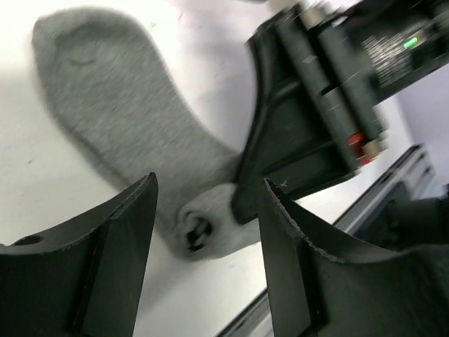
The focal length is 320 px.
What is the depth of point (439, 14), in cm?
17.5
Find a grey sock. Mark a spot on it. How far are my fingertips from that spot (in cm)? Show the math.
Where the fingertips would meet: at (206, 184), depth ~ 14.9 cm
Grey sock: at (110, 94), depth ~ 19.3 cm
Ahead = object depth - fingertip depth = 19.3 - 14.9 = 4.4 cm
Right of the fingertips ~ -6.0 cm
Down from the fingertips ~ -4.9 cm
Straight-line distance = sqrt(ahead**2 + right**2 + down**2) = sqrt(4.4**2 + (-6.0)**2 + (-4.9)**2) = 8.9 cm
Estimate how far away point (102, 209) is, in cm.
10.0
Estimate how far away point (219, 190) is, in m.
0.203
